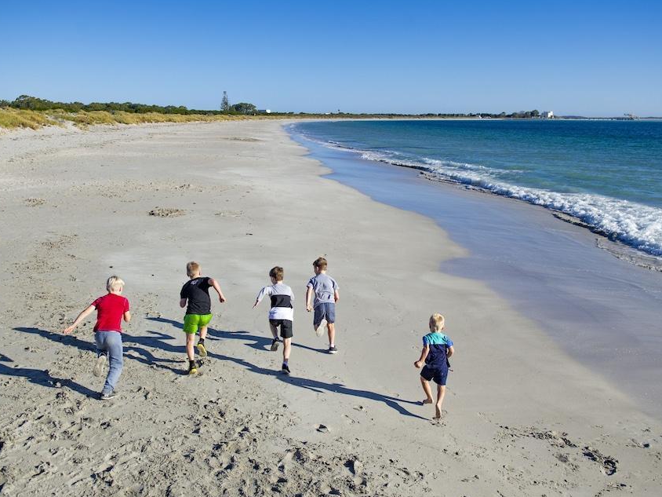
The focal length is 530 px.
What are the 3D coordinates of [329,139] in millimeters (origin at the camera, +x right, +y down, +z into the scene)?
(-147, -13430, 65608)

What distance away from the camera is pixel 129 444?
4901 mm

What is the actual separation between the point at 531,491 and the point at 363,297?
486cm

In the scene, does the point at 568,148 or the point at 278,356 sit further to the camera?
the point at 568,148

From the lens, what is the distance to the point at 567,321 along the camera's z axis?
856cm

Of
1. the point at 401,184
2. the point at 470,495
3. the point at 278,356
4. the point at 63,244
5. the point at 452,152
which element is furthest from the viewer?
the point at 452,152

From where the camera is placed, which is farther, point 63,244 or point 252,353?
point 63,244

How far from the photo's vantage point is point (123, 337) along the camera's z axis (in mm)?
7222

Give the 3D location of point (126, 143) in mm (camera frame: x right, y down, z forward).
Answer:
(-14280, -7348, 37238)

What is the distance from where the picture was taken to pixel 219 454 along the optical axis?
15.7 feet

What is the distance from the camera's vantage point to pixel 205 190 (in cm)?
1863

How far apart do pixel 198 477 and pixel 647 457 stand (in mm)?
4196

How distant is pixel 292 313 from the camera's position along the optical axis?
680 centimetres

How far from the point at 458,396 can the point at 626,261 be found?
28.5 feet

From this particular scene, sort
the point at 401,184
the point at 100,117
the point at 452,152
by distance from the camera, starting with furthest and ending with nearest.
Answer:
1. the point at 100,117
2. the point at 452,152
3. the point at 401,184

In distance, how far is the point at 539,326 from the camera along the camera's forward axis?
8.32 metres

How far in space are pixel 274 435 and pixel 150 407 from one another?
4.65ft

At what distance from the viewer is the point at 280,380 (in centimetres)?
633

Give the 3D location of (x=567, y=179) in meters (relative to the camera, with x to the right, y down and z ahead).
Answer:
(12.77, -3.73, 28.79)

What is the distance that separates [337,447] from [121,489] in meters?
1.89

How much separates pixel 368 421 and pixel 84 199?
44.1 ft

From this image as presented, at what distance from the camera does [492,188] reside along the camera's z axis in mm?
24890

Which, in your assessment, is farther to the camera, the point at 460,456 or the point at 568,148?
the point at 568,148
